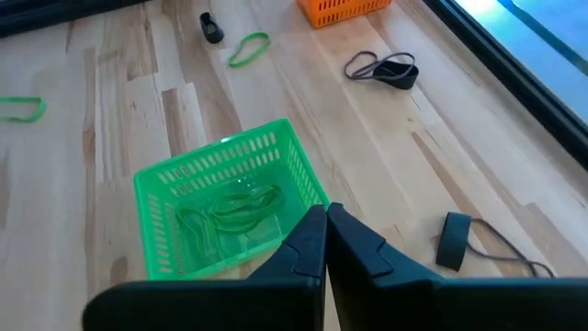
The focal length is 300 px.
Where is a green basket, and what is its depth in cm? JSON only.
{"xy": [258, 157], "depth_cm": 31.2}
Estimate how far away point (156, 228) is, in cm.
26.0
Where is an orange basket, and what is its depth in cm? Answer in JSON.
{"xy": [322, 15], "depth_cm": 41.3}
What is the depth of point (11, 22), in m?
0.464
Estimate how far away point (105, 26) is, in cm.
47.1
